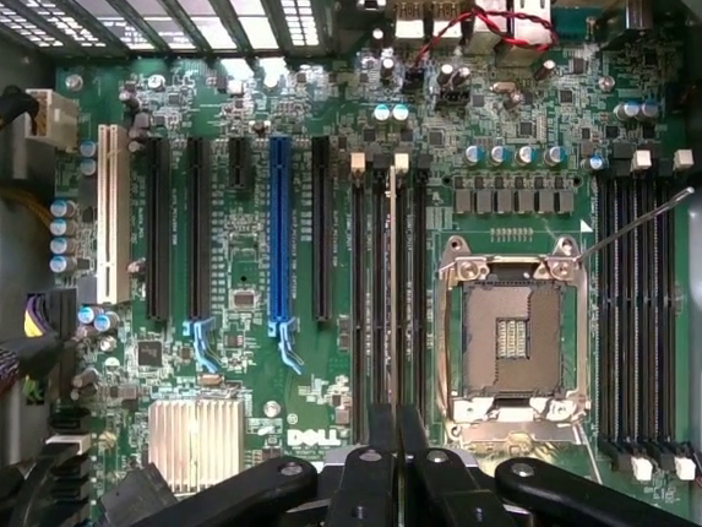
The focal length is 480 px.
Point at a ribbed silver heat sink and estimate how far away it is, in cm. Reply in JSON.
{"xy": [194, 441], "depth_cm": 23.6}
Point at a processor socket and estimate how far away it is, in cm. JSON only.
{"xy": [511, 343], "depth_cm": 24.3}
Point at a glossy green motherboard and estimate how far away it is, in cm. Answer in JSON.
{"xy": [246, 124], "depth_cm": 24.5}
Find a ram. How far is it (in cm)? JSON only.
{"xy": [392, 282], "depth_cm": 22.7}
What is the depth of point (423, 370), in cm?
24.1
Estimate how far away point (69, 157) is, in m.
0.243
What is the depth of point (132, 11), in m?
0.199
